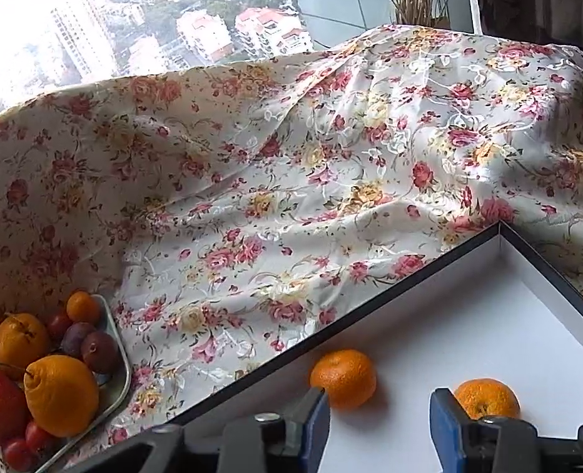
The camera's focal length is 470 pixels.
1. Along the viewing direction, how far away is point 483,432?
Close to 86mm.
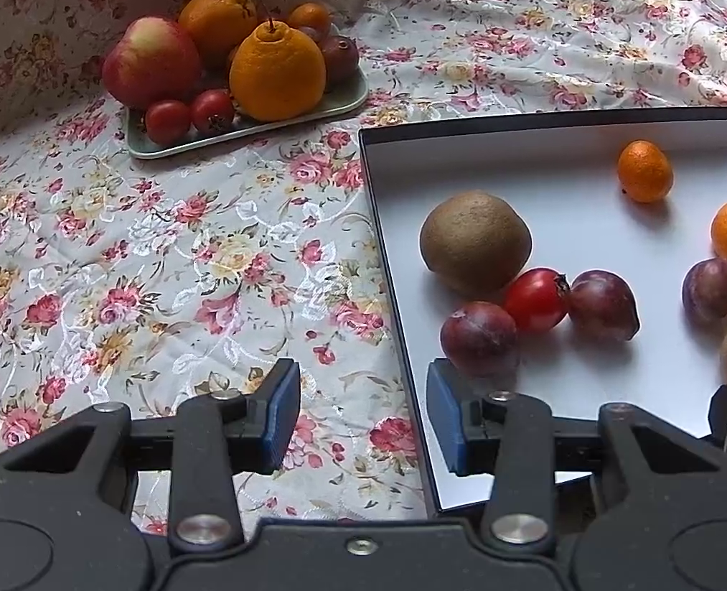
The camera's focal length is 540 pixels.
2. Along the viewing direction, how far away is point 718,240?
Close to 271mm.
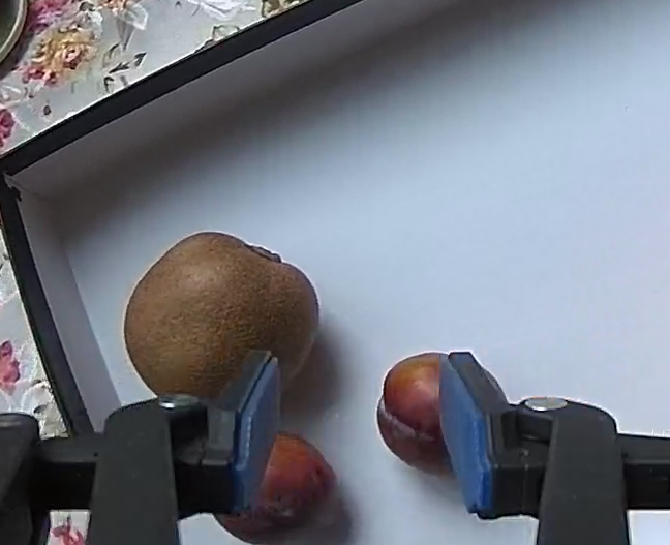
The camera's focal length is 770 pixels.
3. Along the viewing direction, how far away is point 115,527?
Close to 68mm.
